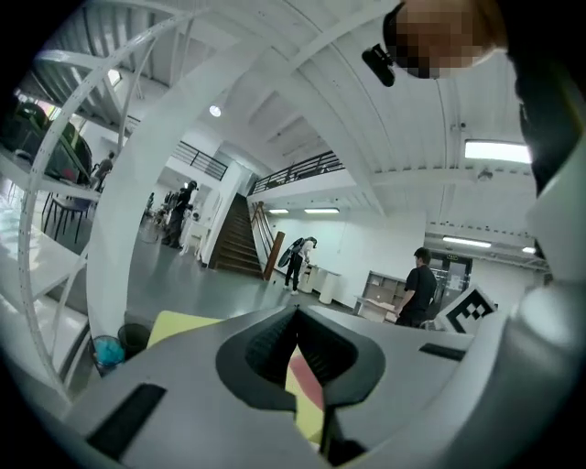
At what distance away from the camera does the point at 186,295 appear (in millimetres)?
1240

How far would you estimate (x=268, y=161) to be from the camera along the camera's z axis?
20.733 feet

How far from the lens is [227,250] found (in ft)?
9.984

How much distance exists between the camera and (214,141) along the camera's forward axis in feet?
16.637

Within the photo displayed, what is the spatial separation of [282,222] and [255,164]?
3877mm

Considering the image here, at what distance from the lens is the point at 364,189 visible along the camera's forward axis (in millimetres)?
2270

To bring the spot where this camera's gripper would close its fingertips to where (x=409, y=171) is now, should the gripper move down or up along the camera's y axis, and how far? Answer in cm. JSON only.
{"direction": "up", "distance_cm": 104.3}

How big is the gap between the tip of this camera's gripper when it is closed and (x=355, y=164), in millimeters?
2189

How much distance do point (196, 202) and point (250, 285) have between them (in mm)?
4842

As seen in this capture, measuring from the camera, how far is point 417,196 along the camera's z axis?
2082 millimetres

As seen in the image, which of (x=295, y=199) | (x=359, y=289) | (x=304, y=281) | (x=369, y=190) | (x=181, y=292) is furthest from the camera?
(x=295, y=199)

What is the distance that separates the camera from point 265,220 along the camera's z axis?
167.27 inches

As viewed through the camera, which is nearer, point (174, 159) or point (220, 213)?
point (220, 213)

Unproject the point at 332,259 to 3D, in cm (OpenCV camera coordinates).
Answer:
(98.0, 59.6, 353.4)

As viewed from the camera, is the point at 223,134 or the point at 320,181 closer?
the point at 320,181

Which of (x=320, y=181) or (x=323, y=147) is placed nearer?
(x=320, y=181)

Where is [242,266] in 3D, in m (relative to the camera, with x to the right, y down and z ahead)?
(-1.225, 0.676, 3.062)

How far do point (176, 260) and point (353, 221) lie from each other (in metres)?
3.960

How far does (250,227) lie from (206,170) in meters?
3.628

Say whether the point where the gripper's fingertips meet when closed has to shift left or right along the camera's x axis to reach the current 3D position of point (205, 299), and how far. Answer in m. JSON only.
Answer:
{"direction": "left", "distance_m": 1.031}

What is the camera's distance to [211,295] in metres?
1.511

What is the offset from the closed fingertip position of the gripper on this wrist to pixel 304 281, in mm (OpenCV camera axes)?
(219, 1055, 3228)

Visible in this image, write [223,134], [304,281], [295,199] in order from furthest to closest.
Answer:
[223,134] → [295,199] → [304,281]

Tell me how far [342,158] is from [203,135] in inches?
258.16

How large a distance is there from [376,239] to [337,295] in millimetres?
1622

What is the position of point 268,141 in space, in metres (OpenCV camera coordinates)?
(-1.297, -4.680, 5.970)

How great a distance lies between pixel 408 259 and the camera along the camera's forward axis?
2.331 m
